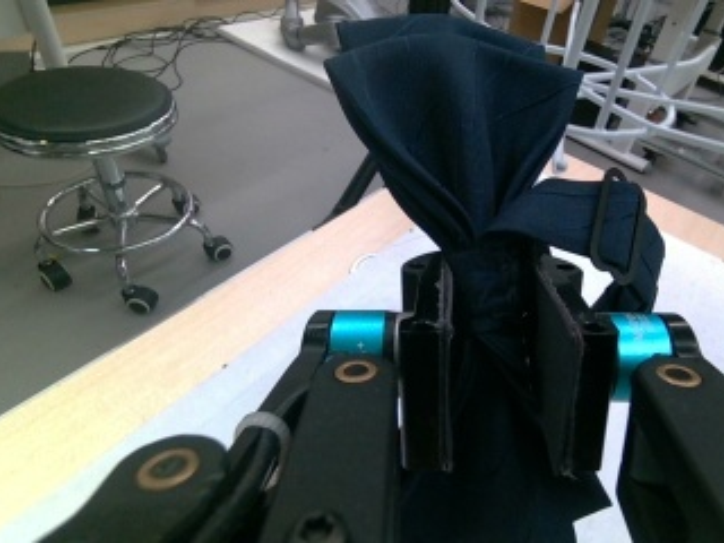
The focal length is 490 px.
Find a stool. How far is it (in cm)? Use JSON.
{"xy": [80, 111], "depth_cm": 90.2}
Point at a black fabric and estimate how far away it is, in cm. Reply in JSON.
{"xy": [458, 100], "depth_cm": 8.0}
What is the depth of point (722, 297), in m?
0.450
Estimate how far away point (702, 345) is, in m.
0.399
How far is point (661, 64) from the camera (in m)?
1.758
